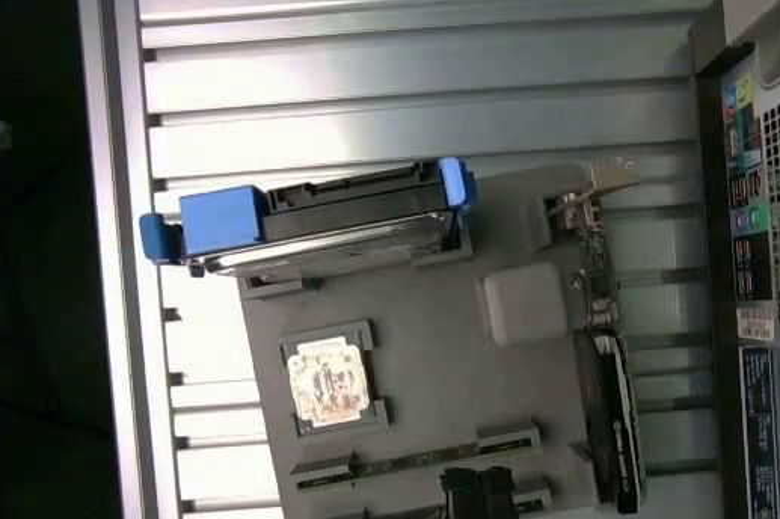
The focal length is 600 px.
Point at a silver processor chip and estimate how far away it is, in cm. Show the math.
Position in the image: (328, 373)
Edge pixels: (320, 340), (336, 423)
Apparent size = sqrt((336 - 320)^2 + (423 - 340)^2) = 85 px
Physical size: about 4.9 cm
Distance from the camera = focal length * physical size / apparent size = 600 * 4.9 / 85 = 34.6 cm
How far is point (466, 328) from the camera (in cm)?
35.8
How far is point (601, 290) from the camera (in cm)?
29.2
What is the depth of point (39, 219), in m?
1.175
